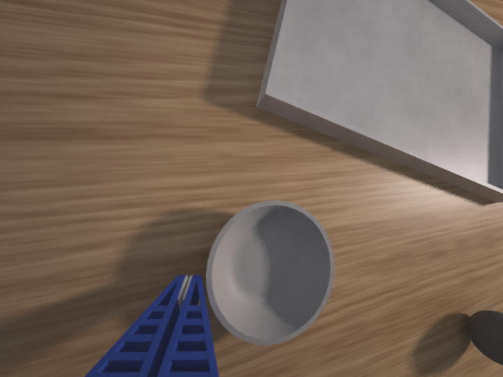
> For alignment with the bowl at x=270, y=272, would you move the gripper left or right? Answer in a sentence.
With the gripper as reference, the bowl sits to the right.
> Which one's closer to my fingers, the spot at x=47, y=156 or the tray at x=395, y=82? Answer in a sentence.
In the comparison of the spot at x=47, y=156 and the tray, the gripper's nearest is the spot at x=47, y=156.
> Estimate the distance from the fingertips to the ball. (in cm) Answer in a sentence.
From the fingertips, the distance to the ball comes to 24.0 centimeters.
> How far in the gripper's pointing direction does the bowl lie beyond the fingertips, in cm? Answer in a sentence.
Counting only the direction the gripper points, the bowl is ahead of the jaw tips by 2.0 centimeters.
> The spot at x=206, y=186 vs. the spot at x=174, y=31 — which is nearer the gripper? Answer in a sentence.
Of the spot at x=174, y=31 and the spot at x=206, y=186, the fingertips are closer to the spot at x=206, y=186.
